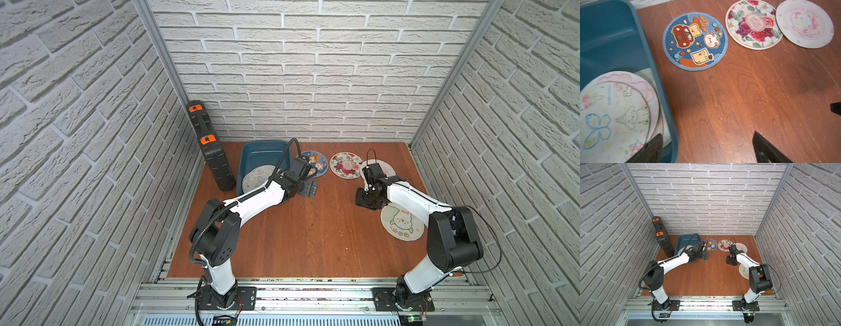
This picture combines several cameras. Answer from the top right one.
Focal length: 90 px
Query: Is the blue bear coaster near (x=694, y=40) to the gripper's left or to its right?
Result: Hmm, left.
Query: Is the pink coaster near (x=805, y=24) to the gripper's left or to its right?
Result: Hmm, right.
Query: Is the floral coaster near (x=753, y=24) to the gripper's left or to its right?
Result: Hmm, right.
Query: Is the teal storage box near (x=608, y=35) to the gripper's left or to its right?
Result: Hmm, left.
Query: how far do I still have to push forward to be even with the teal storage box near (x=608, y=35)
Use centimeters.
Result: Something like 21.1 cm.
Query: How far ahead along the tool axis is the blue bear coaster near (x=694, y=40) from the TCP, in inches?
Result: The blue bear coaster near (x=694, y=40) is 8.8 in ahead.
